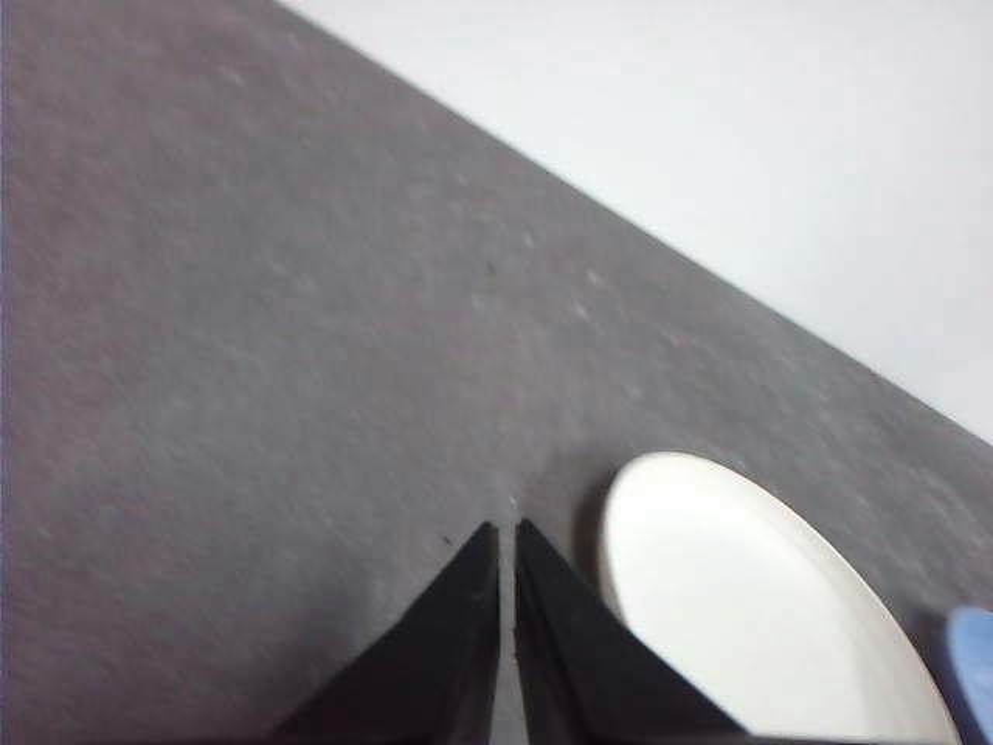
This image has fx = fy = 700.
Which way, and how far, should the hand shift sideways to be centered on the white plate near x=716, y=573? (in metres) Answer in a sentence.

The TCP must translate sideways to align with the white plate near x=716, y=573, by 0.104 metres to the right.

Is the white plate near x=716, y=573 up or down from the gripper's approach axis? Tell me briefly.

Move down.

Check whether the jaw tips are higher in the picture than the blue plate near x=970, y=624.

Yes.

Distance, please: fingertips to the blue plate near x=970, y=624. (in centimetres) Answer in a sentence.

Measured at the fingertips, my distance to the blue plate near x=970, y=624 is 44.5 centimetres.

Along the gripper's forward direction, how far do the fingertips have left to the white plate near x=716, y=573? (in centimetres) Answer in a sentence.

Measured along the approach axis, the fingertips are short of the white plate near x=716, y=573 by 19.4 centimetres.

